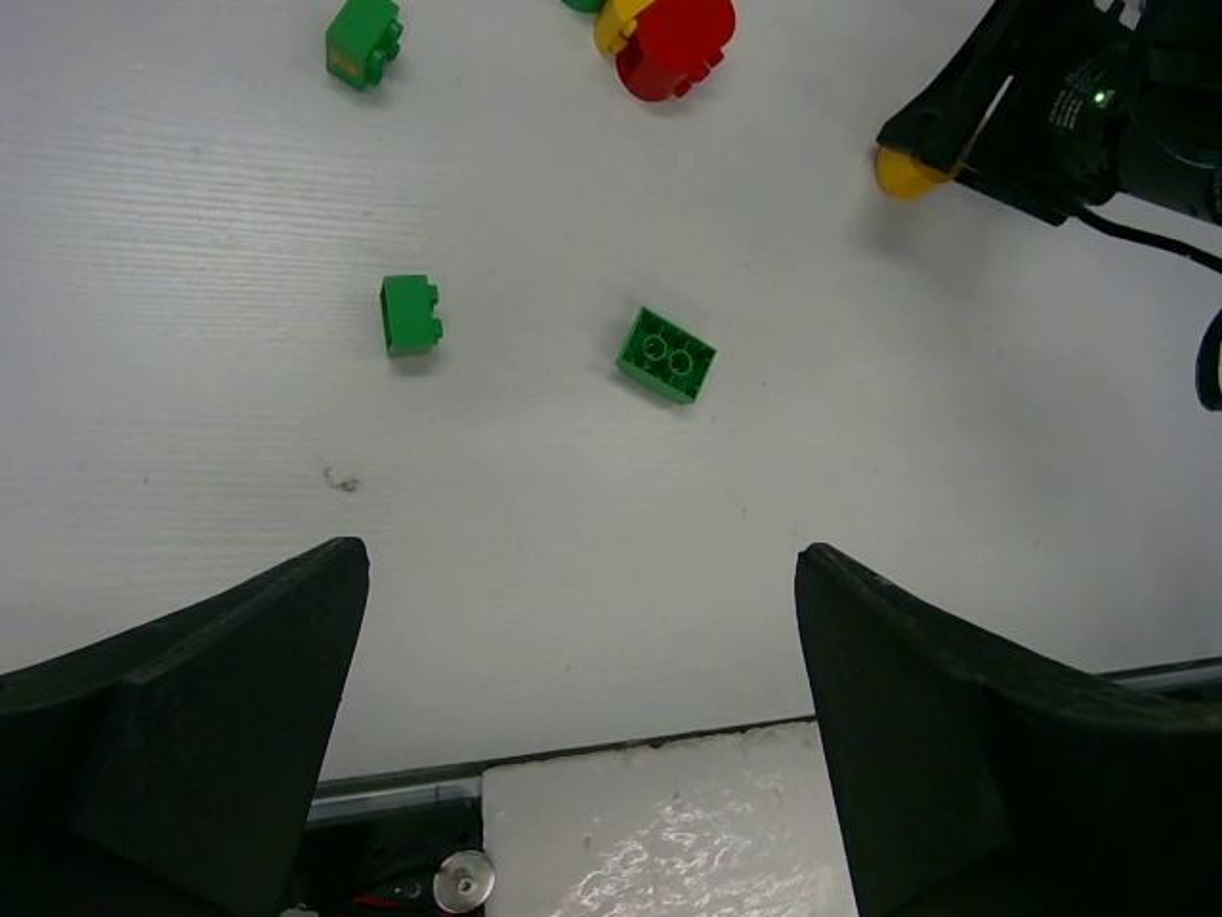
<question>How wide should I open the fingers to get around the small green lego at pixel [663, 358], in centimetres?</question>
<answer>Best guess: 4.6cm.</answer>
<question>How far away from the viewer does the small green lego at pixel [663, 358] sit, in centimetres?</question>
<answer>Around 38.5cm.</answer>
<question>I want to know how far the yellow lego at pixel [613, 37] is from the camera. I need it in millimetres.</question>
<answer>379mm, roughly.</answer>
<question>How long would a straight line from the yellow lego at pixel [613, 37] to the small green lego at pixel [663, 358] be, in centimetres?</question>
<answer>That's roughly 16.6cm.</answer>
